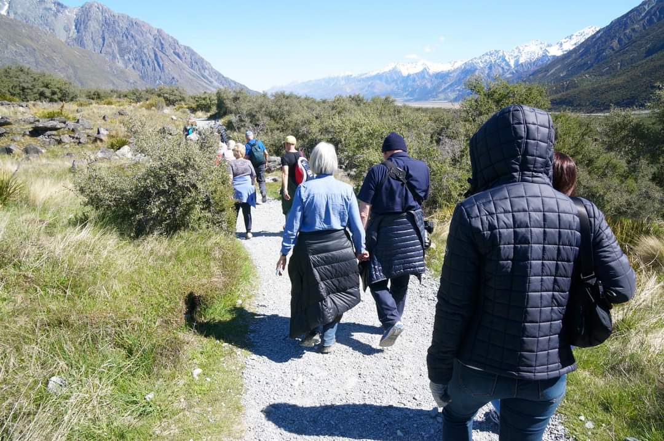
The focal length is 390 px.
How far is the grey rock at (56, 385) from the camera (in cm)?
274.4
